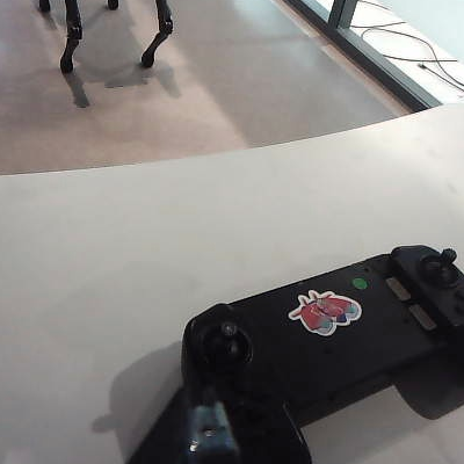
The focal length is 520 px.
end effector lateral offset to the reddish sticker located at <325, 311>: 6.1cm right
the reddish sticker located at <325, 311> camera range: 35.1cm
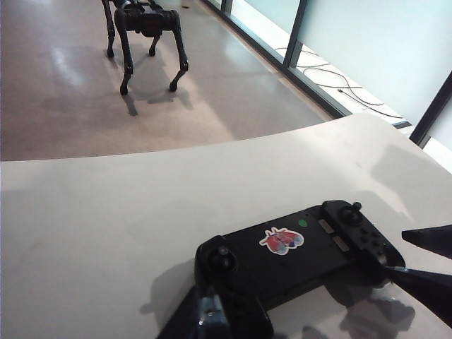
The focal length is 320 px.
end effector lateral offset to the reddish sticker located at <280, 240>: 6.0cm right
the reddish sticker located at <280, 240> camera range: 35.0cm
